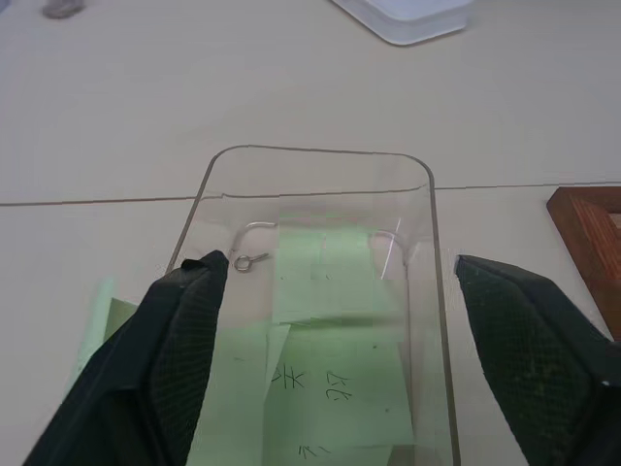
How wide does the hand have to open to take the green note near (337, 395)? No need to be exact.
6 cm

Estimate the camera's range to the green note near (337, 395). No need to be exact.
15 cm

